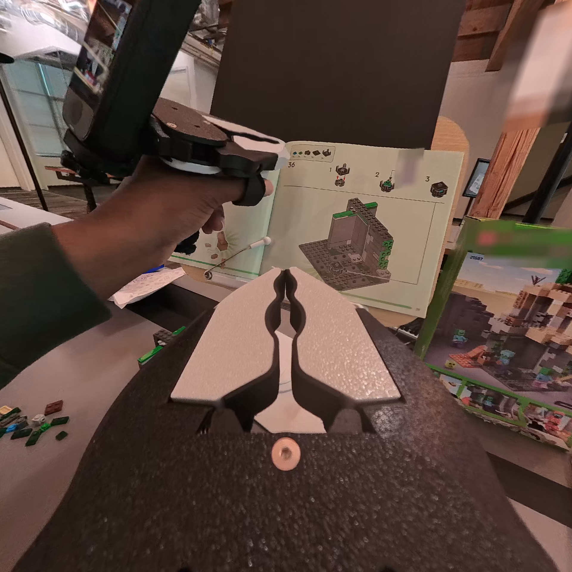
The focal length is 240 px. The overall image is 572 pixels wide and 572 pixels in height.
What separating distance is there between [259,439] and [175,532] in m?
0.019

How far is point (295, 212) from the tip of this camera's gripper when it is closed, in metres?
0.168

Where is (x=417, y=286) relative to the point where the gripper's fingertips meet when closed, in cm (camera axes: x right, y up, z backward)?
(14.0, -0.9, -11.1)

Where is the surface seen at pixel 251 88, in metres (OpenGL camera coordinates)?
(-0.045, 0.258, -0.313)

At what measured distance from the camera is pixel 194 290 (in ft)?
2.050

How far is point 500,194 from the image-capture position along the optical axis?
188.7 cm

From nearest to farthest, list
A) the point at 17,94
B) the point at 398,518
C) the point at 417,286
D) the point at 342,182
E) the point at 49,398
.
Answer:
the point at 398,518 < the point at 417,286 < the point at 342,182 < the point at 49,398 < the point at 17,94

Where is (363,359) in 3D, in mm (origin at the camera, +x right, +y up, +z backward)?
(24, -23, -75)

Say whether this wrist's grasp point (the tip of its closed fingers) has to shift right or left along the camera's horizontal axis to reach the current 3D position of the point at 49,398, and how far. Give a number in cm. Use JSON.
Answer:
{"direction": "left", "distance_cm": 32.7}

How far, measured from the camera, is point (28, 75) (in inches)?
185.52

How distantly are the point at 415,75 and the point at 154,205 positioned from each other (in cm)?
30.5

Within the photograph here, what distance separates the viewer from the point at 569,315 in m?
0.270

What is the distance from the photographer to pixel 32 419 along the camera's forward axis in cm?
29.5

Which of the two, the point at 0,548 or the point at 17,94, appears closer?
the point at 0,548

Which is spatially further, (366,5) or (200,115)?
(366,5)

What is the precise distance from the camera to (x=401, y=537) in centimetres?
4.0

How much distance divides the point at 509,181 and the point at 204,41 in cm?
454.0

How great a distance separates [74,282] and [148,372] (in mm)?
119

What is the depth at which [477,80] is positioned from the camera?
4340 millimetres

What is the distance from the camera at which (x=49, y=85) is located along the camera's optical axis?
194.94 inches

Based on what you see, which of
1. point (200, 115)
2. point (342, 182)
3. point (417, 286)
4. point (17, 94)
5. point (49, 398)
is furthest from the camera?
point (17, 94)

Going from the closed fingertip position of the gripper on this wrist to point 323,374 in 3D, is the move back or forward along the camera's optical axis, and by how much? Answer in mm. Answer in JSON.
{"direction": "back", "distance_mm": 74}

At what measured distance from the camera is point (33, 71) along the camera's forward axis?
4.745 m

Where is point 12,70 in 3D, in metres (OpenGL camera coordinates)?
(-5.200, 4.096, -4.560)

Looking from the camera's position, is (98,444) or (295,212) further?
(295,212)

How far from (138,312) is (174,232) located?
42.8 cm

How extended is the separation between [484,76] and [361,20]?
6.292 m
